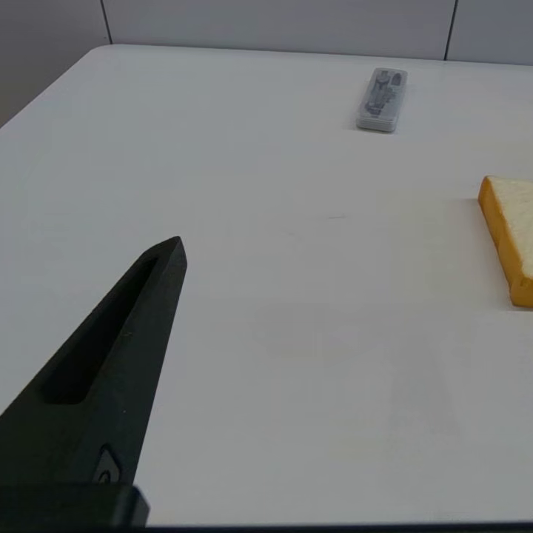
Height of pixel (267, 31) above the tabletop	2.2 centimetres
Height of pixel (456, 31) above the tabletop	3.3 centimetres
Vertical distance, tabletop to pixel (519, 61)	0.0 centimetres
